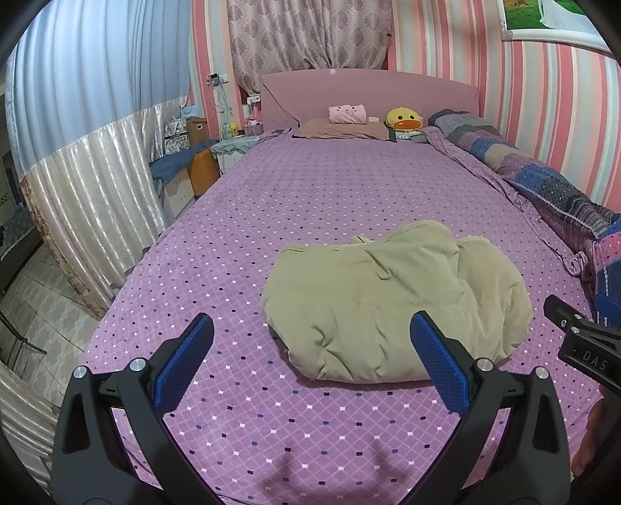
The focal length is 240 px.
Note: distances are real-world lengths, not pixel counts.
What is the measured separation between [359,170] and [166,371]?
3.359 feet

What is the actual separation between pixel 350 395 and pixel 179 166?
197.6 cm

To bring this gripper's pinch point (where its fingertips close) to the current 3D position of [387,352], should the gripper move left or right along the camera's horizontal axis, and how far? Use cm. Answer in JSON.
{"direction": "right", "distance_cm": 8.1}

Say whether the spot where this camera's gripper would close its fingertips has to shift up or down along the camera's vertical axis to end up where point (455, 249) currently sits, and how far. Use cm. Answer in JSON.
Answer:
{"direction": "up", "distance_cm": 3.4}

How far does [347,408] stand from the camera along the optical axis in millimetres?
275

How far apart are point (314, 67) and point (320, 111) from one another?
0.436 meters

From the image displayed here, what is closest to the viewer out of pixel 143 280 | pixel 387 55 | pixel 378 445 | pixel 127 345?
pixel 378 445

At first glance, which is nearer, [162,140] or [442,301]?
[442,301]

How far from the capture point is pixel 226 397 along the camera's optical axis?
0.925 feet

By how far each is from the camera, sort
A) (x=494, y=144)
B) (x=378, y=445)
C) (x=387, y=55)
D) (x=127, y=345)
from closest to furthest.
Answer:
(x=378, y=445)
(x=127, y=345)
(x=494, y=144)
(x=387, y=55)

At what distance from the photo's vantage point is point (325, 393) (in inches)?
11.64

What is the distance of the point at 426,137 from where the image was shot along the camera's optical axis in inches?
56.92

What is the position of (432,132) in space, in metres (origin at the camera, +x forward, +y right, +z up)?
(1.423, 0.881, 0.846)

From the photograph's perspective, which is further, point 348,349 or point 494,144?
point 494,144

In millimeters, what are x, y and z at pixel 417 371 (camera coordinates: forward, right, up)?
(239, 127, -147)

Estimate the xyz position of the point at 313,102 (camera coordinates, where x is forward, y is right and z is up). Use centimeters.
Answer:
(168.7, 1.9, 119.6)

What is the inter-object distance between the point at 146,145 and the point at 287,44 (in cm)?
149.0

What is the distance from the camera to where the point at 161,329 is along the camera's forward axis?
36.3 cm

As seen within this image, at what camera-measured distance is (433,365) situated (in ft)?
0.273

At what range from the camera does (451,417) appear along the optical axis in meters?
0.244

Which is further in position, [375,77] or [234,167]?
[375,77]

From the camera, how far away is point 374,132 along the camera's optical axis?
1540 millimetres

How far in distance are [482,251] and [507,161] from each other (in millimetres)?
909

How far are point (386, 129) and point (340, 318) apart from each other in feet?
5.707

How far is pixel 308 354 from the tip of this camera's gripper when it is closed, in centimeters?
11.4

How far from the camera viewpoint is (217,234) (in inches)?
23.79

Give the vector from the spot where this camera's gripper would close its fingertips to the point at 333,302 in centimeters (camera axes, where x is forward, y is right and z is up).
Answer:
(12.5, 2.5, -2.3)
